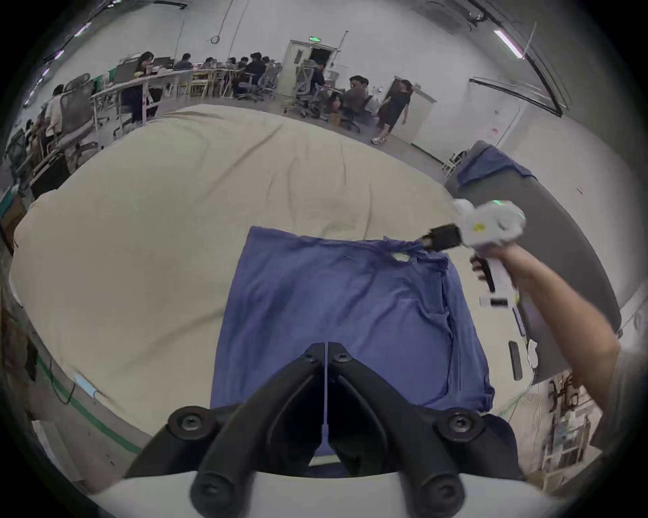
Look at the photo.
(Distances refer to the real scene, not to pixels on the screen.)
<question>dist the spot at pixel (164, 204) to the spot at pixel (205, 217)? Tell me briefly.</question>
<answer>11.9 centimetres or so.</answer>
<question>Estimate the camera's range to the spot at pixel (205, 217). Tell me briefly.</question>
<answer>Estimated at 33.8 centimetres.</answer>
<question>Is the spot at pixel (403, 113) less than 200 centimetres out from the lens? (yes/no)</question>
<answer>No.</answer>
<question>quick q: the spot at pixel (181, 165) under 64 centimetres from the cam? (yes/no)</question>
<answer>Yes.</answer>
<question>Let me know the depth of the spot at pixel (411, 400). Answer in a sentence.</question>
<answer>It's about 25.2 centimetres away.</answer>
<question>Distance of the spot at pixel (380, 155) from the lens? Tell me briefly.</question>
<answer>Depth: 106.4 centimetres.</answer>
<question>Judging from the image, how far is the spot at pixel (181, 165) from the spot at pixel (467, 357)? Tell me briefly.</question>
<answer>Looks like 89.1 centimetres.</answer>
<question>How much distance separates the camera from the spot at pixel (164, 204)? Answer in a sentence.</question>
<answer>That's 31.6 centimetres.</answer>
